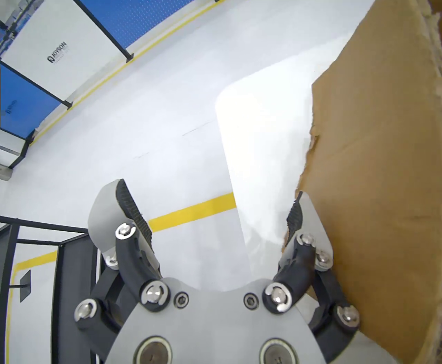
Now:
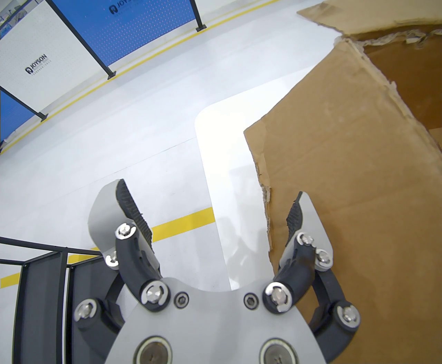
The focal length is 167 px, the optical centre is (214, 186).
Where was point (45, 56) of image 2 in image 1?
[64, 44]
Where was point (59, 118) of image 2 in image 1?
[83, 105]
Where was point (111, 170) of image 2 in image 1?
[134, 155]
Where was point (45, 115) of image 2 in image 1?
[70, 103]
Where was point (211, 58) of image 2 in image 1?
[231, 31]
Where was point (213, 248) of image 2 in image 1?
[234, 233]
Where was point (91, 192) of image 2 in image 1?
[116, 177]
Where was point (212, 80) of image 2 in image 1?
[232, 55]
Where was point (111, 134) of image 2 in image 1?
[132, 119]
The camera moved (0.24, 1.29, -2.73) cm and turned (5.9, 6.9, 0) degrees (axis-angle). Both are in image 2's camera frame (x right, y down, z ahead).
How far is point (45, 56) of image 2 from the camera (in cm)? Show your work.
Same point in image 1: (64, 44)
Lens distortion: too large to triangulate
Estimated depth: about 189.8 cm
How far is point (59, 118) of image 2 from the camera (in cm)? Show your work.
Same point in image 1: (83, 105)
Lens distortion: too large to triangulate
Estimated depth: about 219.7 cm
